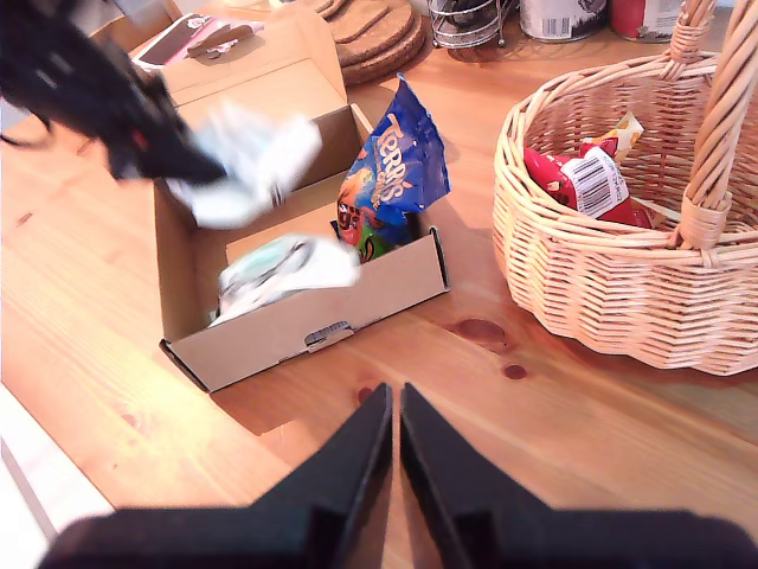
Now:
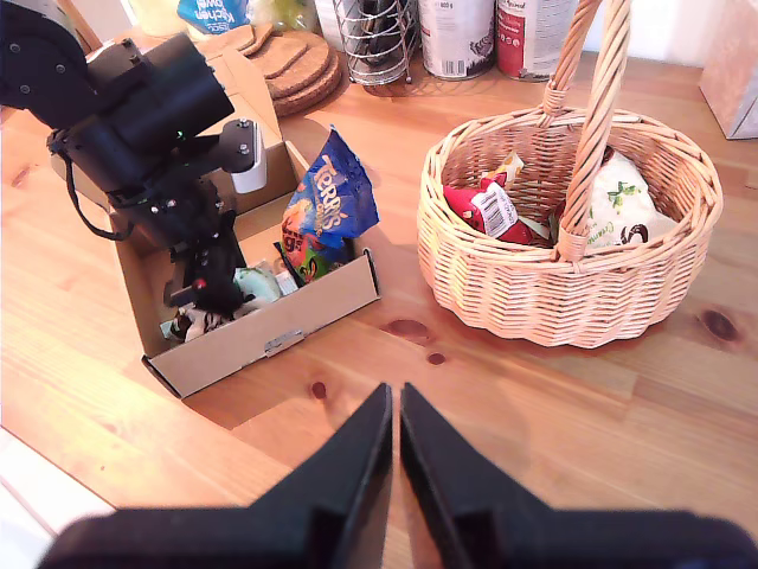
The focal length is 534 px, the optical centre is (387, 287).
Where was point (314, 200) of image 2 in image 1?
[375, 169]
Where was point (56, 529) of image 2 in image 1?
[56, 531]
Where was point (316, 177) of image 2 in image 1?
[380, 141]
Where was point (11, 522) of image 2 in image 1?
[12, 516]
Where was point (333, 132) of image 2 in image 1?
[402, 83]
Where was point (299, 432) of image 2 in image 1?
hidden
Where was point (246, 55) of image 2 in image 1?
[322, 17]
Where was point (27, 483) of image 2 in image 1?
[36, 473]
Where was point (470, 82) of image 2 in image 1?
[576, 44]
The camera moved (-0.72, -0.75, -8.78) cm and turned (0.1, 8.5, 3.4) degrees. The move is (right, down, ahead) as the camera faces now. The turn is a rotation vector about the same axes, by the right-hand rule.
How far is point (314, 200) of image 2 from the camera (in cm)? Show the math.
In image 1: (375, 169)
Lens distortion: small
Without the rotation = (375, 169) rotated by (-0.1, -8.5, -3.4) degrees = (288, 171)
Shift in y = 171 − 200 = -29 px
Pixels from centre = 171 − 287 = -116 px
Depth = (focal length × move down − pixels from centre × move ahead) ÷ shift = (534 × (-0.75) − (-116) × (-8.78)) ÷ (-29) = (-400.5 − 1018.48) ÷ (-29) = -1418.98 ÷ (-29) = 48.9 cm
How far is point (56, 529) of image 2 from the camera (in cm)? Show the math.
In image 1: (56, 531)
Lens distortion: small
Without the rotation = (56, 531) rotated by (-0.1, -8.5, -3.4) degrees = (-48, 583)
Shift in x = -48 − 56 = -104 px
Pixels from centre = -48 − 387 = -435 px
Depth = (focal length × move right − pixels from centre × move ahead) ÷ shift = (534 × (-0.72) − (-435) × (-8.78)) ÷ (-104) = (-384.48 − 3819.3) ÷ (-104) = -4203.78 ÷ (-104) = 40.4 cm
